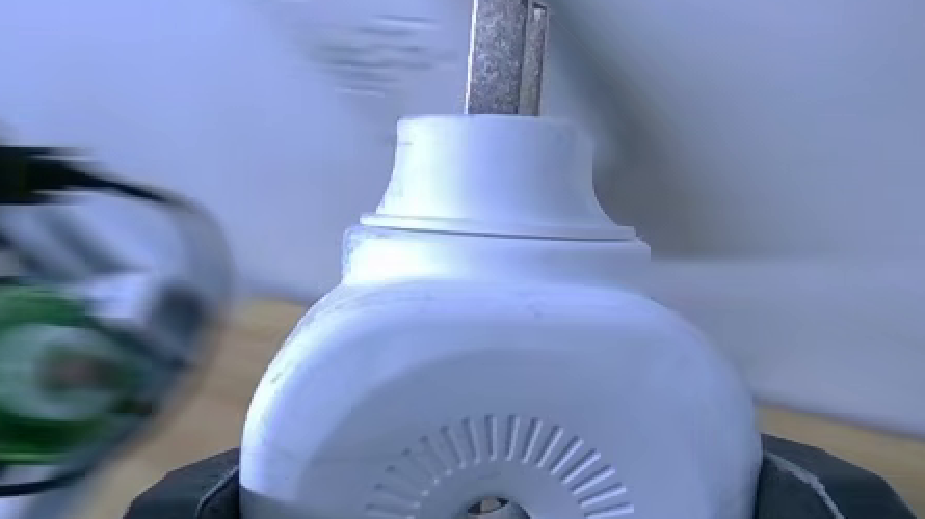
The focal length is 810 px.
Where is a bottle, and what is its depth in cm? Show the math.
Location: (504, 457)
Endpoints: (267, 373), (734, 373)
Size in the image = 734 - 267 = 467 px
Physical size ≈ 5.0 cm
Depth = focal length × physical size / size in the image = 810 × 5.0 / 467 = 8.7 cm
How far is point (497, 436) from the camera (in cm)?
8.5
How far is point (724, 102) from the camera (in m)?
0.262
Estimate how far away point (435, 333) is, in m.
0.083
